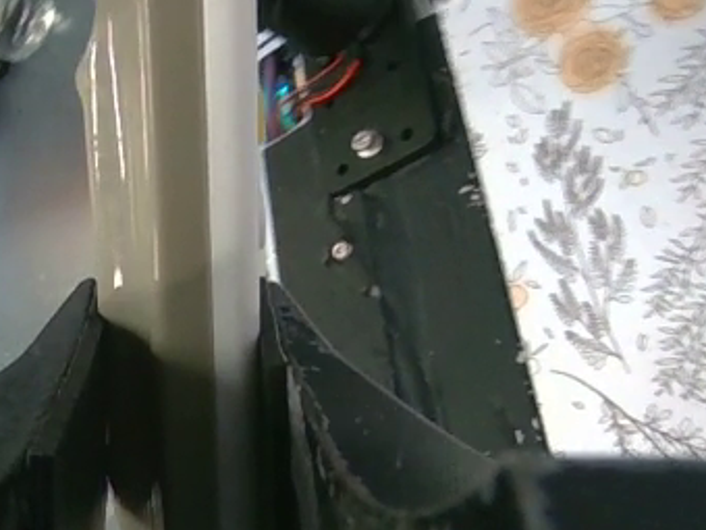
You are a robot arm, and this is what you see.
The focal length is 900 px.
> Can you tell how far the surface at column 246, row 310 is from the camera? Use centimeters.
11.1 cm
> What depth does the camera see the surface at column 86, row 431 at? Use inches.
3.8 in
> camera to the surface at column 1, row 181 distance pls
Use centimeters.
70.4 cm
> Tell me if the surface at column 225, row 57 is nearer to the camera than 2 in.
no
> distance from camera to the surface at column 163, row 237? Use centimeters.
10.3 cm
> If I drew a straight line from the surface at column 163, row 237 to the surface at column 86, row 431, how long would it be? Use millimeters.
23 mm
